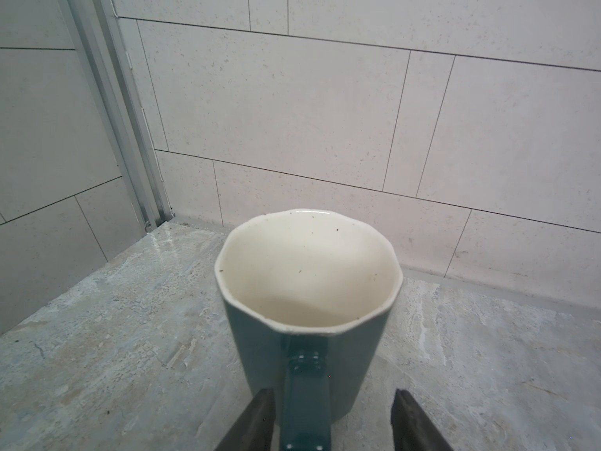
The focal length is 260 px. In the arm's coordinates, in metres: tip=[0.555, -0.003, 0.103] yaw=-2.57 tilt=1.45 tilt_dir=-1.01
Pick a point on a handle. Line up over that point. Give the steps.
Handle: pixel (306, 411)
Where the gripper would land: (329, 403)
Offset right in the image ≈ -0.008 m
Offset up in the image ≈ -0.008 m
Image right, in the arm's axes = (cos(yaw), sin(yaw)) = (cos(-2.57), sin(-2.57)) = (-0.841, -0.541)
Image up, in the arm's axes = (-sin(yaw), cos(yaw)) = (0.541, -0.841)
Move = offset right × image right + offset up × image up = -0.008 × (-0.841, -0.541) + (-0.008) × (0.541, -0.841) = (0.002, 0.011) m
Goal = tip + move = (0.555, -0.003) + (0.002, 0.011) = (0.557, 0.008) m
Length of the move = √(0.002² + 0.011²) = 0.011 m
Lined up already (within 0.02 m)? 0.011 < 0.02, so yes
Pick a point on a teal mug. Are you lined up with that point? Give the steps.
Teal mug: pixel (306, 269)
Where the gripper would land: (329, 403)
Offset right in the image ≈ -0.014 m
Offset up in the image ≈ 0.085 m
Image right, in the arm's axes = (cos(yaw), sin(yaw)) = (cos(-2.57), sin(-2.57)) = (-0.841, -0.541)
Image up, in the arm's axes = (-sin(yaw), cos(yaw)) = (0.541, -0.841)
Move = offset right × image right + offset up × image up = -0.014 × (-0.841, -0.541) + 0.085 × (0.541, -0.841) = (0.058, -0.064) m
Goal = tip + move = (0.555, -0.003) + (0.058, -0.064) = (0.613, -0.067) m
Length of the move = √(0.058² + (-0.064)²) = 0.086 m
Lined up (within 0.02 m)? 0.086 ≥ 0.02, so no
